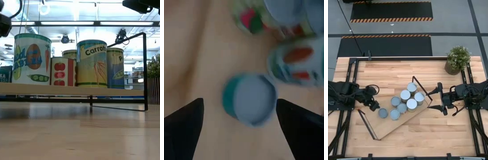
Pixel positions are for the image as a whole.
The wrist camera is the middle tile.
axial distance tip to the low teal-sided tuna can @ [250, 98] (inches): 2.7
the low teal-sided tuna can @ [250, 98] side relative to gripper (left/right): right
